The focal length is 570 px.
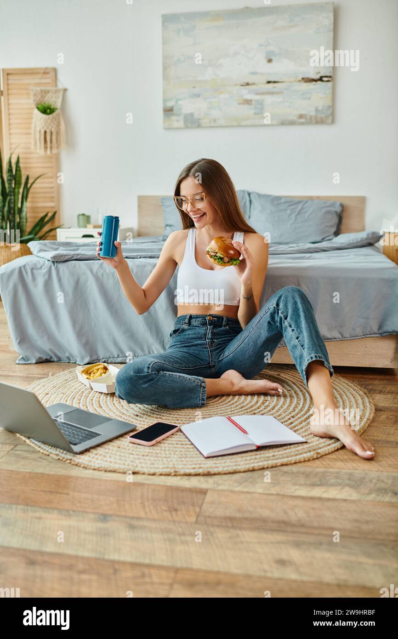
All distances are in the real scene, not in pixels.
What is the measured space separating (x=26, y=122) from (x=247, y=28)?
2.05 meters

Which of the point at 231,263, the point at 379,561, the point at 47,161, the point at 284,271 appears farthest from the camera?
the point at 47,161

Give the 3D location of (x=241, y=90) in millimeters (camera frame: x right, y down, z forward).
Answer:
(344, -1835, 4551)

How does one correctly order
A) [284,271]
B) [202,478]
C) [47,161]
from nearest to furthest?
[202,478]
[284,271]
[47,161]

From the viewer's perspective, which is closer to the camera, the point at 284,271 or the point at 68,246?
the point at 284,271

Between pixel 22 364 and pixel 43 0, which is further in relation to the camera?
pixel 43 0

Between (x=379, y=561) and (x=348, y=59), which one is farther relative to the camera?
(x=348, y=59)

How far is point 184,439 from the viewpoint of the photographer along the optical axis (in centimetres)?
183

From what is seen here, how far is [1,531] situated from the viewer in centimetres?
135

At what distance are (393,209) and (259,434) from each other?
130 inches

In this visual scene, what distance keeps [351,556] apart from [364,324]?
1460mm

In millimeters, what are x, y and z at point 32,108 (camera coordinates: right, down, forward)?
(-1465, -1853, 4996)

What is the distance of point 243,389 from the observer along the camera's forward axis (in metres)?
2.16

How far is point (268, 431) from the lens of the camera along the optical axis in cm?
182

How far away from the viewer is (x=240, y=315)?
2.17 meters

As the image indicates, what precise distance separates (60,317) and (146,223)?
2338mm

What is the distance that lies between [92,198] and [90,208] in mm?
83

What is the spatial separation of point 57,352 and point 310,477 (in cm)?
160

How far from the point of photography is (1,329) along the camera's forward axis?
140 inches

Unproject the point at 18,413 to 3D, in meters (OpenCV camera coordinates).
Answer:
(-0.56, 0.29, 1.75)

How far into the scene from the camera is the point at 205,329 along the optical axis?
7.21 ft

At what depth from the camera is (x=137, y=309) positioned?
233 centimetres

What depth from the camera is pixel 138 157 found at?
16.0 feet
